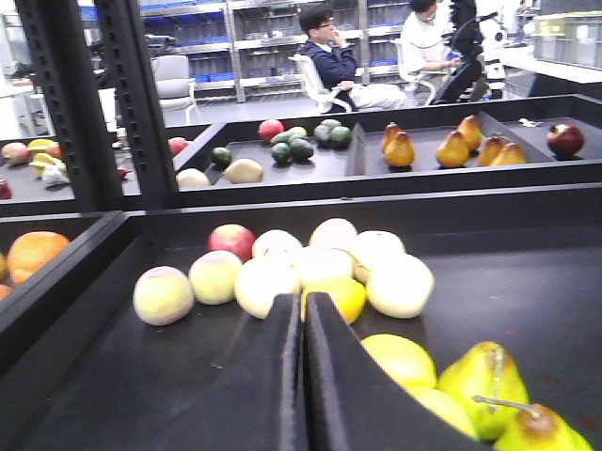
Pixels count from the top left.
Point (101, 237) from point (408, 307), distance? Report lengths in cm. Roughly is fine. 50 centimeters
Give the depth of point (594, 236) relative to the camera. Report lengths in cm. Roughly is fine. 75 centimeters
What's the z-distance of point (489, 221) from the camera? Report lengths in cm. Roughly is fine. 80 centimeters
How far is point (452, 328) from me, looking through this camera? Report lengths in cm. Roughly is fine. 57 centimeters
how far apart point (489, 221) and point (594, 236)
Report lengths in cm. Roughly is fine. 16 centimeters
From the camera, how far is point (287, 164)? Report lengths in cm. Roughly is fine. 129 centimeters
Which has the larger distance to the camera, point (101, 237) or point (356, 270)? point (101, 237)
